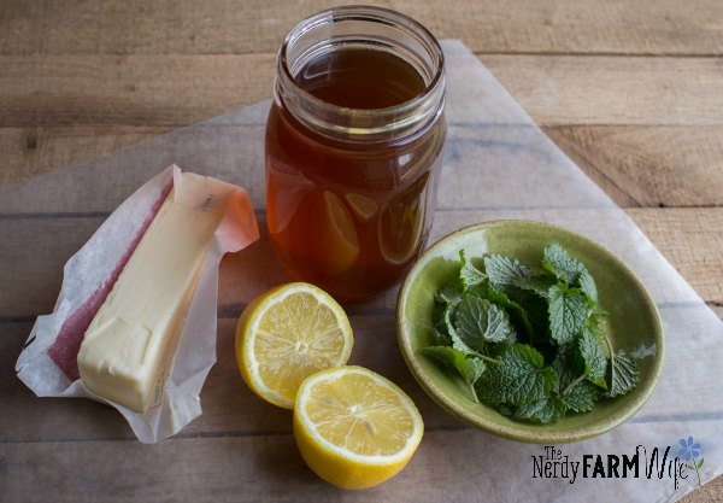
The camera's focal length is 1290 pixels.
1. Confirm or deny: the green ceramic bowl at column 529, row 250 is wider than 20 cm.
A: Yes
B: No
B: No
2. the glass mason jar at column 354, row 148 how wide
A: 4 cm
B: 8 cm
C: 2 cm
B: 8 cm
3. Please work out how wide the halved lemon at column 354, row 427 is.
A: 3 cm
B: 5 cm
B: 5 cm
4. how far between the glass mason jar at column 354, row 148 and the stick of butter at column 147, row 306
A: 12 cm
B: 8 cm
A: 12 cm
5. How long would the glass mason jar at column 354, row 148 be if I held it up to a ruler?
A: 13 cm
B: 19 cm
A: 13 cm
